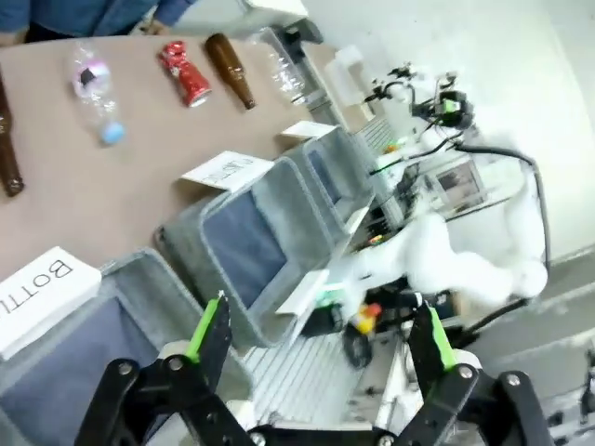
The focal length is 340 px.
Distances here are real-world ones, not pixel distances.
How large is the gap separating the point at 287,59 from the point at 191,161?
0.64 meters

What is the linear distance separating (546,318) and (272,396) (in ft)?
9.72

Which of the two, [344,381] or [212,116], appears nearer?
[212,116]

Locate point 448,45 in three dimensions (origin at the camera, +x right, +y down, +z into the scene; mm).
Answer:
(1186, -1428, 2196)

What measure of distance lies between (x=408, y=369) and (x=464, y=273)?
53.1 centimetres

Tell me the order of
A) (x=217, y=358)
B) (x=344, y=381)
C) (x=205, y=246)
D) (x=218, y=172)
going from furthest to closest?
1. (x=344, y=381)
2. (x=218, y=172)
3. (x=205, y=246)
4. (x=217, y=358)

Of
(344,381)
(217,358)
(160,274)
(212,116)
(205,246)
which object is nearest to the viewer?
(217,358)

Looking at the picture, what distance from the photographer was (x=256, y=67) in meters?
0.83

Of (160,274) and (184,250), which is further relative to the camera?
(184,250)

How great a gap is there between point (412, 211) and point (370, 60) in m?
1.32

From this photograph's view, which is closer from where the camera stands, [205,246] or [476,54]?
[205,246]

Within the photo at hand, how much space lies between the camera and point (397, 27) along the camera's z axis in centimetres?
228.1

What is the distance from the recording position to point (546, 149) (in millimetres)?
2221

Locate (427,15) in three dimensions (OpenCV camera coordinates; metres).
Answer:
(1.016, -1.666, 2.139)

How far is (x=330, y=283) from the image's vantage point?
3.142 feet

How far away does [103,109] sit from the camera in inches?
16.93

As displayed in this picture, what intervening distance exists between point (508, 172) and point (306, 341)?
2432 mm

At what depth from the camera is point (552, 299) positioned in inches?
100.58

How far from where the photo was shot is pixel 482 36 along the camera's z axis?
2.05 metres

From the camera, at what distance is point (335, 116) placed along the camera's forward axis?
1843 millimetres

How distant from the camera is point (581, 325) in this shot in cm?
203.8

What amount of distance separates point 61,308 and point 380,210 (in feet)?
6.56

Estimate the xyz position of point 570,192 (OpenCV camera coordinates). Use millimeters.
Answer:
(2413, -310, 2276)
